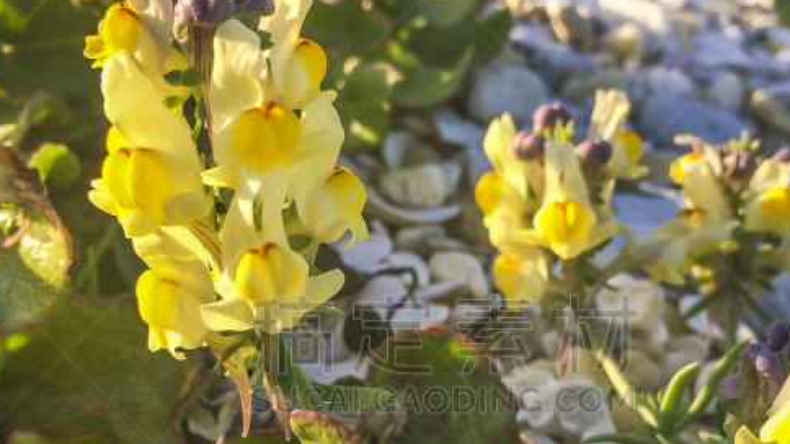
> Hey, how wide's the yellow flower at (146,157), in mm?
Around 15 mm across.
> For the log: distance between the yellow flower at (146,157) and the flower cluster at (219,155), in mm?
About 11 mm.
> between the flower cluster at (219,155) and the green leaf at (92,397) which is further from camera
The green leaf is farther.
